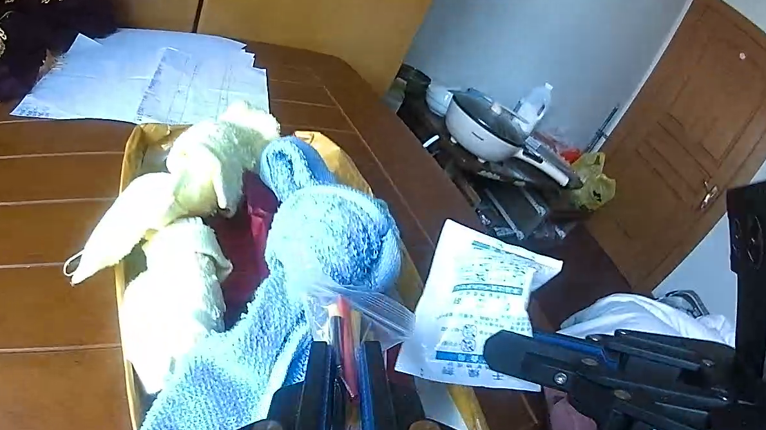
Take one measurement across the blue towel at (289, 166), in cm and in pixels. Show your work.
Physical span ≈ 3.5 cm
Edge pixels: (261, 177), (320, 155)
Apparent span = √((320 − 261)² + (177 − 155)²) = 63 px
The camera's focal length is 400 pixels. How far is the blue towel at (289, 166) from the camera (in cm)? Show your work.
Distance from the camera = focal length × physical span ÷ apparent span = 400 × 3.5 ÷ 63 = 22.2 cm
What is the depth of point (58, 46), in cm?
37.2
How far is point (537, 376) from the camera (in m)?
0.142
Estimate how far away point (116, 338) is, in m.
0.203
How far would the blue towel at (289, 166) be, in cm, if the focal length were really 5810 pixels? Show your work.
Distance from the camera = focal length × physical span ÷ apparent span = 5810 × 3.5 ÷ 63 = 322.8 cm
